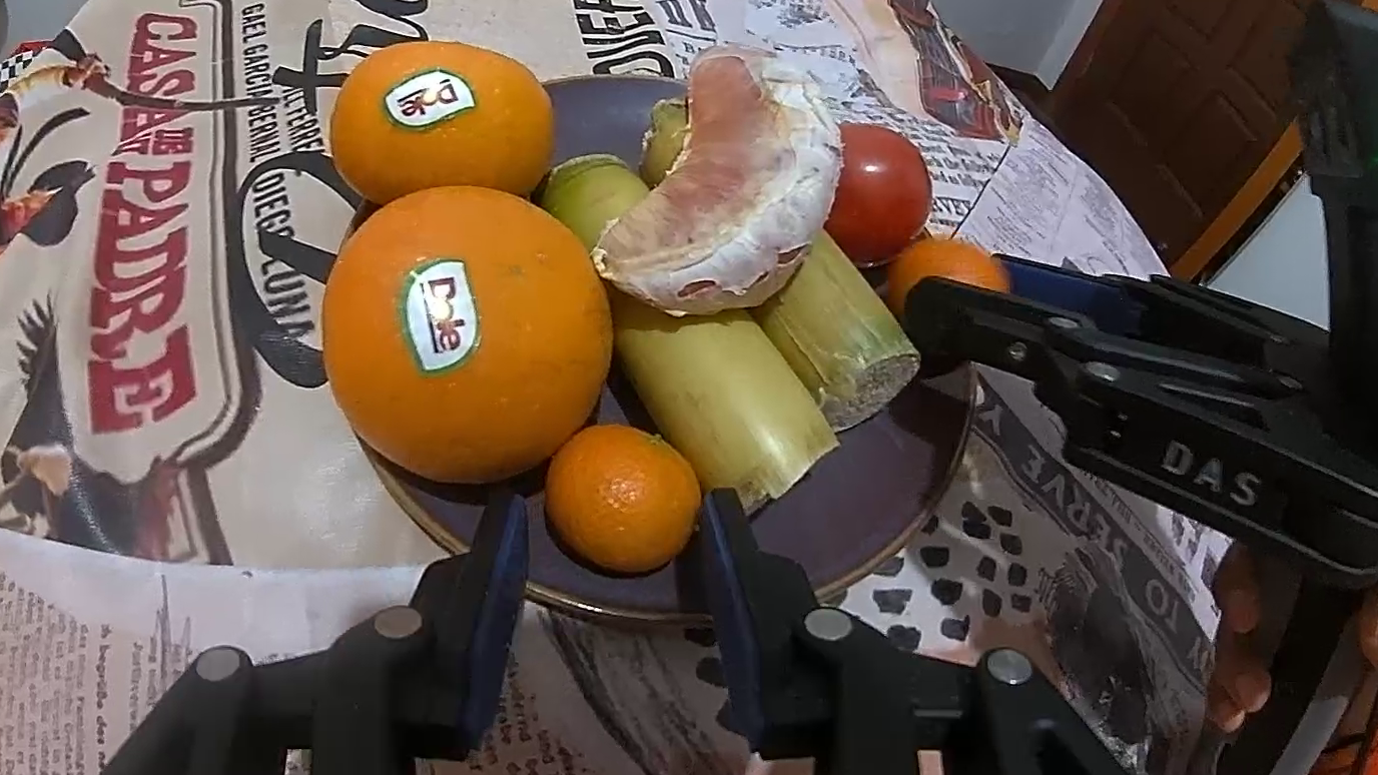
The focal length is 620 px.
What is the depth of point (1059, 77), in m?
1.579
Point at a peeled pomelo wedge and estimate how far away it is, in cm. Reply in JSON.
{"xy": [732, 205], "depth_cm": 13.4}
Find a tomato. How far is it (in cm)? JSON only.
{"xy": [881, 192], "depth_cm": 16.7}
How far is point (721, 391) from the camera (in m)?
0.134
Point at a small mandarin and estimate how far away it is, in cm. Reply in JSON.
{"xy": [621, 496], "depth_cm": 12.1}
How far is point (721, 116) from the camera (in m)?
0.162
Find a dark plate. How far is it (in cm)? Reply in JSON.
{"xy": [900, 496], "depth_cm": 14.9}
